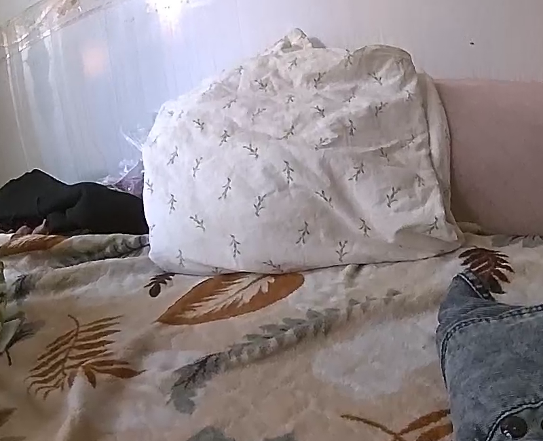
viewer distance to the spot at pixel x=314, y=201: 18.2in
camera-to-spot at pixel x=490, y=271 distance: 15.4in
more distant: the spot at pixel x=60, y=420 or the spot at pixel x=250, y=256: The spot at pixel x=250, y=256
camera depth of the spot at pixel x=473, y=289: 11.1in
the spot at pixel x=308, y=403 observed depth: 10.8in
